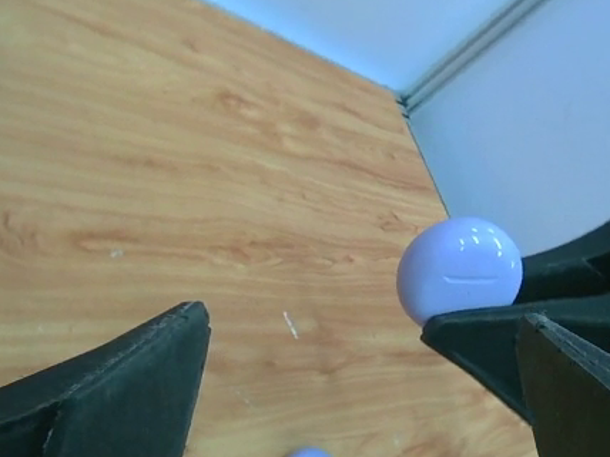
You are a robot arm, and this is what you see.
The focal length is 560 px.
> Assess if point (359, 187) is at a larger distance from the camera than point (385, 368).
Yep
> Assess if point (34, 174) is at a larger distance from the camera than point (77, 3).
Nope
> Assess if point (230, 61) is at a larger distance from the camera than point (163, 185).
Yep
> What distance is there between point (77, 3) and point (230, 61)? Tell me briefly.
The distance is about 6.6 in.
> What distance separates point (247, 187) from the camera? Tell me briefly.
21.6 in, roughly.
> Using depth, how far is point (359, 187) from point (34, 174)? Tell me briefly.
They're about 15.1 in apart.
